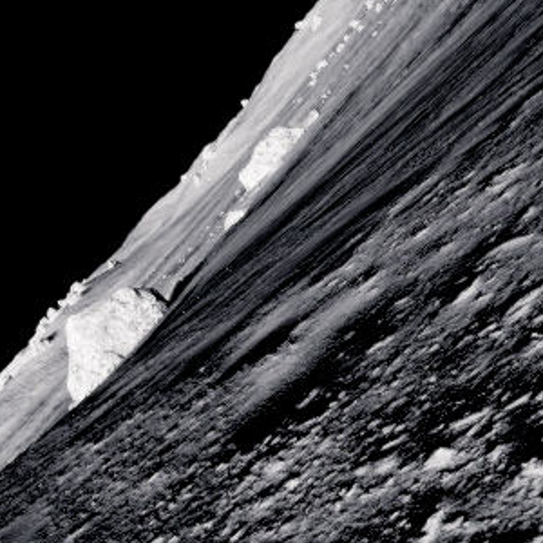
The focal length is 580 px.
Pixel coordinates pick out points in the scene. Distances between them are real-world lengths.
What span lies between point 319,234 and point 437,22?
95.6 ft

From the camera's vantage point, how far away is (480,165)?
3498mm

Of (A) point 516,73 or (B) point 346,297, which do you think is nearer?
(B) point 346,297

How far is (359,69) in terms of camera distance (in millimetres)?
53293

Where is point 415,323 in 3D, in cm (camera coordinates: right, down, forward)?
(54, 21, 225)

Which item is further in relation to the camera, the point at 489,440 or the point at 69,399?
the point at 69,399

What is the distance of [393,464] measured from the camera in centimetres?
154

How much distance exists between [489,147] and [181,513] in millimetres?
2761

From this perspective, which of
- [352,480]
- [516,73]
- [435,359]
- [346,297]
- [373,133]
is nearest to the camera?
[352,480]

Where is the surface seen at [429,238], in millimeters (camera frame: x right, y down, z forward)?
(771, -136, 3020)

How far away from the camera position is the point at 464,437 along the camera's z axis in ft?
4.73

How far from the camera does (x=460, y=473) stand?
133 centimetres

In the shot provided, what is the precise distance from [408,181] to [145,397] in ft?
8.98

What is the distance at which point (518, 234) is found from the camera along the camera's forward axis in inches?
90.7

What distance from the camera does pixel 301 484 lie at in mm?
1773

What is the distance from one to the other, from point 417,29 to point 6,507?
38.1 m

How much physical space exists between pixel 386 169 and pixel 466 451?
238 inches

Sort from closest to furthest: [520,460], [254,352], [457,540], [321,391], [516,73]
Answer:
1. [457,540]
2. [520,460]
3. [321,391]
4. [254,352]
5. [516,73]

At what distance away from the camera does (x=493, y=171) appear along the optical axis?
323cm

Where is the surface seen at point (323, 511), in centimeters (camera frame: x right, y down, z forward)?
(14, 68, 156)

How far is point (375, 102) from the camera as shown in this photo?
2572 centimetres

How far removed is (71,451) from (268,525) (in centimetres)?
422

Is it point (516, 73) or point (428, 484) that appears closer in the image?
point (428, 484)
